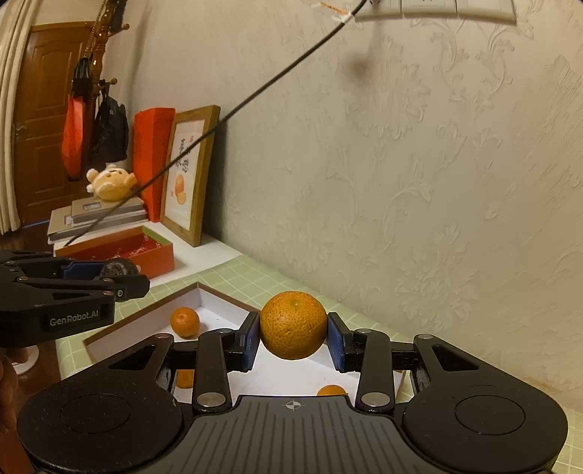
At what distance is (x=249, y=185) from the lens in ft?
2.061

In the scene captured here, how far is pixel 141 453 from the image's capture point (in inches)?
1.34

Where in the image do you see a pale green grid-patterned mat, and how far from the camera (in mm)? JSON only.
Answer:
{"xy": [233, 277], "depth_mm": 540}

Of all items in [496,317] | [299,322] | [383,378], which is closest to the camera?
[383,378]

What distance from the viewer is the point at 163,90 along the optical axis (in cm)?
89.8

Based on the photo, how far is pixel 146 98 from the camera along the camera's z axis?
1.036 metres

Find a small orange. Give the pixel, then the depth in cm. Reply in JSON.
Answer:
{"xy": [185, 321], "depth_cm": 35.5}

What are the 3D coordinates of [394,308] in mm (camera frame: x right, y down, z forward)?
(171, 116, 432)

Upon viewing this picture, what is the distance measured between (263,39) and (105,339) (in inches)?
25.05

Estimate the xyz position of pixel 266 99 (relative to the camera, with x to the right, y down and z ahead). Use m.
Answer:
(-0.052, -0.291, 0.539)

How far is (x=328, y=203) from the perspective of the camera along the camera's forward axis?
48.9 cm

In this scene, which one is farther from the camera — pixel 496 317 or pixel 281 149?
pixel 281 149

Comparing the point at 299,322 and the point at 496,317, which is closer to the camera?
the point at 299,322

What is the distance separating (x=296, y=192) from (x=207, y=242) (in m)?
0.313

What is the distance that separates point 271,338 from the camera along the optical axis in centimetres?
12.7

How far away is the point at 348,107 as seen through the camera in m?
0.420

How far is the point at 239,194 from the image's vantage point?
0.660 meters

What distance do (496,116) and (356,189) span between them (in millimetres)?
254

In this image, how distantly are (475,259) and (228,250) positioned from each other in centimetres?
54.0
